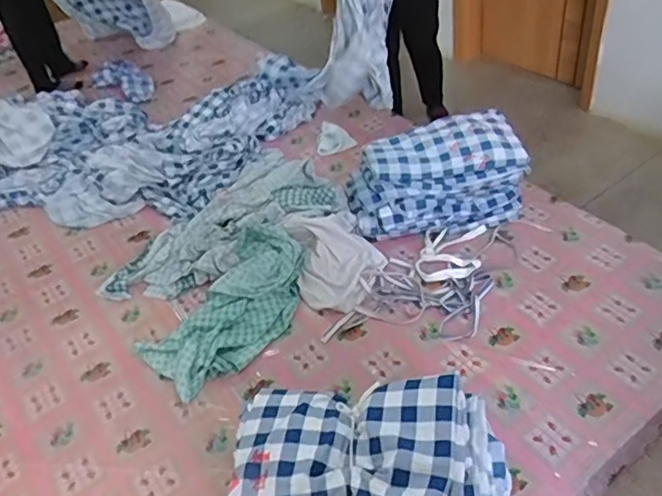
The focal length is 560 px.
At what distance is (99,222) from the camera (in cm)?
213.1

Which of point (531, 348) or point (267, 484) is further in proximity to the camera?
point (531, 348)

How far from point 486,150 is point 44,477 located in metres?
1.496

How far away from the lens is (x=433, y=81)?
264.7 centimetres

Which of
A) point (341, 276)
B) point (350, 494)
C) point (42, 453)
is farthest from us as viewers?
point (341, 276)

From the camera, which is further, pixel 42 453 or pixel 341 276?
pixel 341 276

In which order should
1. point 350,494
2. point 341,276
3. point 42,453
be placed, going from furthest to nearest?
1. point 341,276
2. point 42,453
3. point 350,494

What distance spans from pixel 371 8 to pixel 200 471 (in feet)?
5.959

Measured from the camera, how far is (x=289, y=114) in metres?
2.512

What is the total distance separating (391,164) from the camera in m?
1.759

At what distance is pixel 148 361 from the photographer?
1598 millimetres

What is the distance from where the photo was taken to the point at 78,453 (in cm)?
141.9

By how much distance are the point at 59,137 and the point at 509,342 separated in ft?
6.508

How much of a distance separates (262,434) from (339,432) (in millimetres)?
153

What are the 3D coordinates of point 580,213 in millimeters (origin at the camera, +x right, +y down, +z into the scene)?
(793, -108, 1730)

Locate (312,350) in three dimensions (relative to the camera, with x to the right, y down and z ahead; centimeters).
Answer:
(-4.8, 28.3, 154.4)

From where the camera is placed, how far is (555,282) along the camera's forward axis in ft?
5.161

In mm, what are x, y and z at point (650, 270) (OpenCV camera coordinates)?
(925, 64, 1550)

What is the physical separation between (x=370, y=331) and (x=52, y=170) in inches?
60.41

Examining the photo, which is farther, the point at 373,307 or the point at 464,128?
the point at 464,128

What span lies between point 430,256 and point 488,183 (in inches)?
11.78

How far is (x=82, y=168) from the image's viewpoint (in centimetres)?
230.1

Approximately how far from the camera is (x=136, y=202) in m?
2.174
